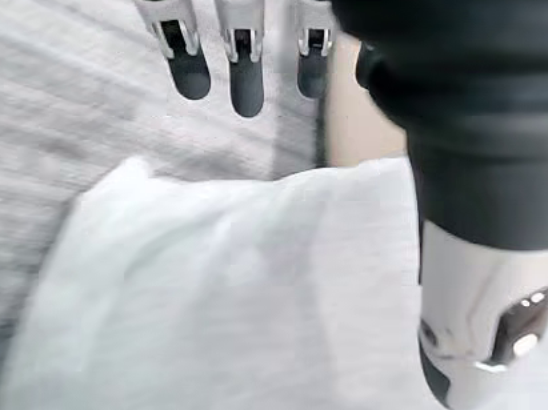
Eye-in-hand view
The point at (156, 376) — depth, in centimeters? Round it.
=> 14 cm
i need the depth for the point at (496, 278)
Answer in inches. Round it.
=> 3 in
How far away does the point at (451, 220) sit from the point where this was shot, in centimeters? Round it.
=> 7 cm
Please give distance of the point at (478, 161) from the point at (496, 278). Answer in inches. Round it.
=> 1 in
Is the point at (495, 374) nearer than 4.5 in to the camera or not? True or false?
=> True
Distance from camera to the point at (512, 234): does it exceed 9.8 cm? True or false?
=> False
